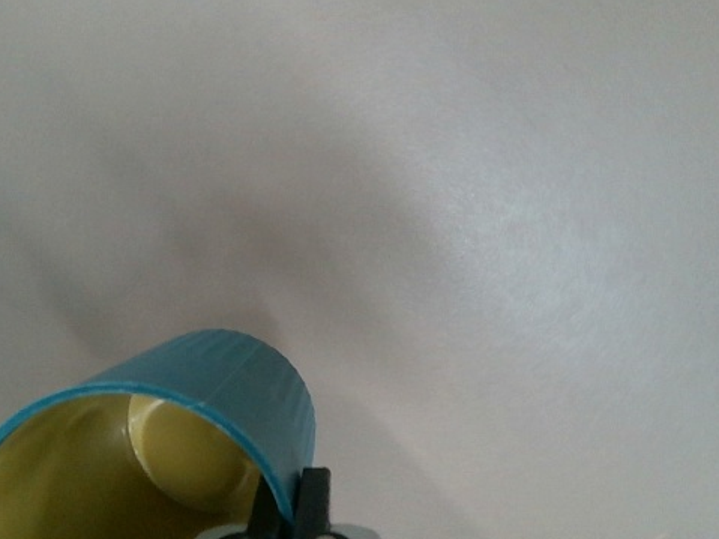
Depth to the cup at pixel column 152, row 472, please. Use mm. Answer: It's about 207 millimetres away.
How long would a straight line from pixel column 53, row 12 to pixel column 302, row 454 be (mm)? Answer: My estimate is 238 millimetres.
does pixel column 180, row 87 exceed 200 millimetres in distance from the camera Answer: Yes.
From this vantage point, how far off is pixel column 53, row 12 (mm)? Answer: About 268 millimetres.
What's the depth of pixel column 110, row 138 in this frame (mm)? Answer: Depth: 273 millimetres.
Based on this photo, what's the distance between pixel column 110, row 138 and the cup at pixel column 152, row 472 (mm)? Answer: Roughly 158 millimetres in a straight line.
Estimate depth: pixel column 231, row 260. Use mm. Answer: Around 276 millimetres.
